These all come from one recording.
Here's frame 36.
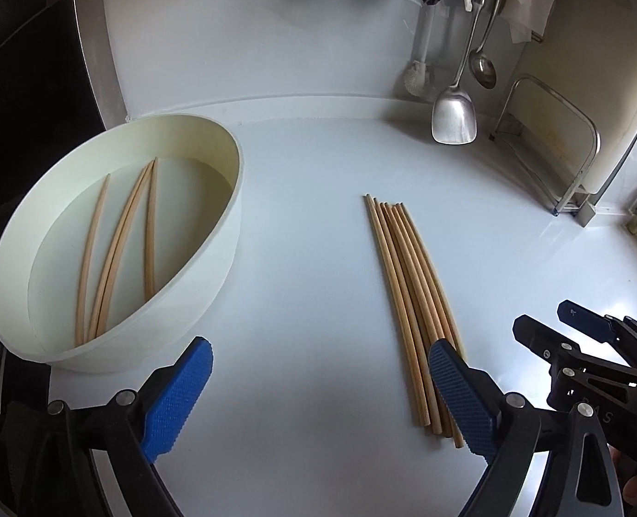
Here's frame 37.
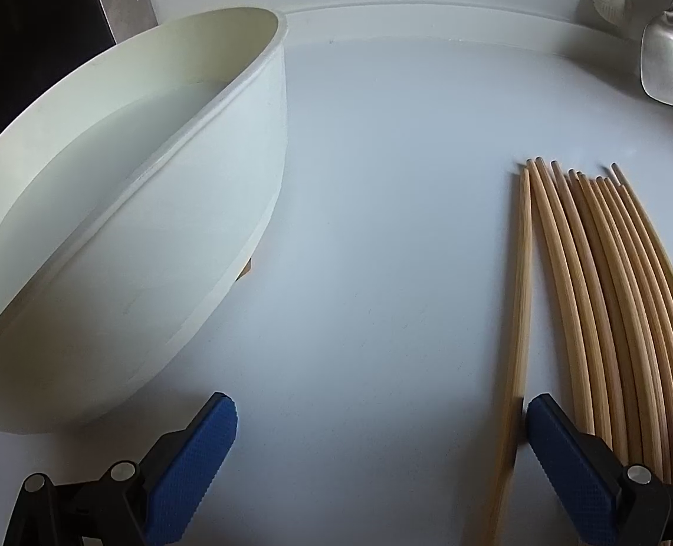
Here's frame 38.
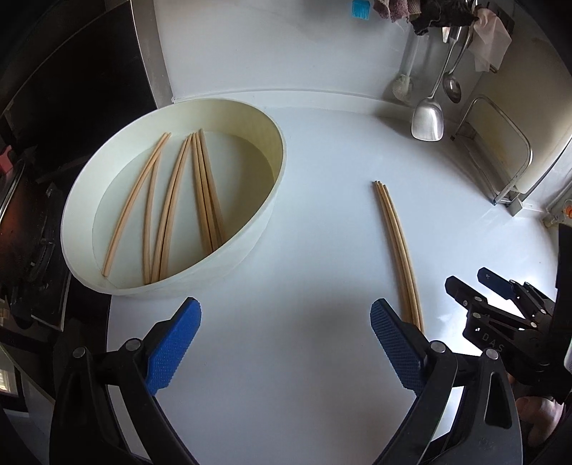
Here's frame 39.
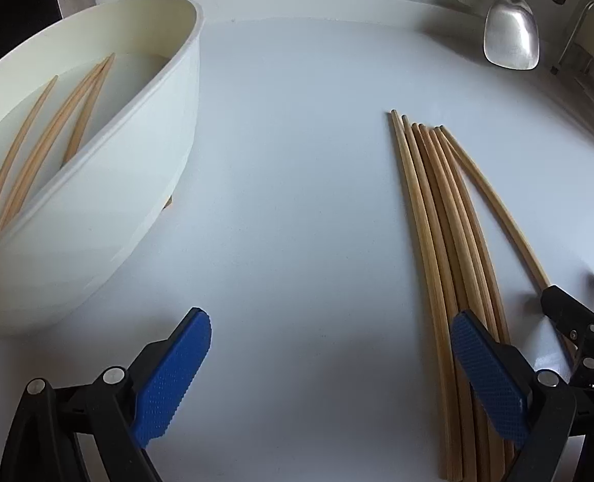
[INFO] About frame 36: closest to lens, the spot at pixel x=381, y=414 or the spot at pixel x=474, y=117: the spot at pixel x=381, y=414
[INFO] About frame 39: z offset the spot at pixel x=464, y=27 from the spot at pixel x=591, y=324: 8.2 inches
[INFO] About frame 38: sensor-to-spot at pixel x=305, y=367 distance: 7.2 inches
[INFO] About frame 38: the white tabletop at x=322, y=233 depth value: 10.0 inches
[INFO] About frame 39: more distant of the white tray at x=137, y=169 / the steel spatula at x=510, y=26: the steel spatula
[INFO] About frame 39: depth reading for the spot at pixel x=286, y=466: 4.3 inches
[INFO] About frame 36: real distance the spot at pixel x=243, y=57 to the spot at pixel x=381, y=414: 18.2 inches
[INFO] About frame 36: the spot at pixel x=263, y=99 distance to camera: 15.1 inches
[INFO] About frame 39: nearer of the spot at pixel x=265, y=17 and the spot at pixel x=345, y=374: the spot at pixel x=345, y=374
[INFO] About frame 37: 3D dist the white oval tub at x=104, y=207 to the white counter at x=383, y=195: 5.1 inches
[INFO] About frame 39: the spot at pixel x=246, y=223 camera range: 6.6 inches
